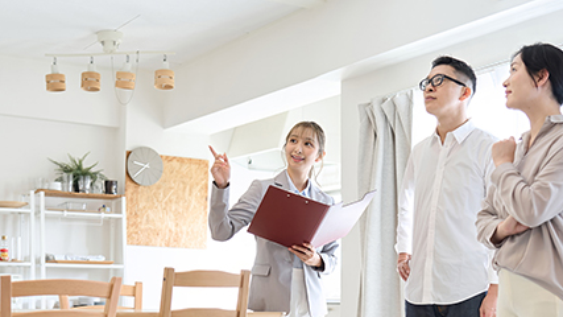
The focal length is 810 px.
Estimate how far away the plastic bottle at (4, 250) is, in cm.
575.8
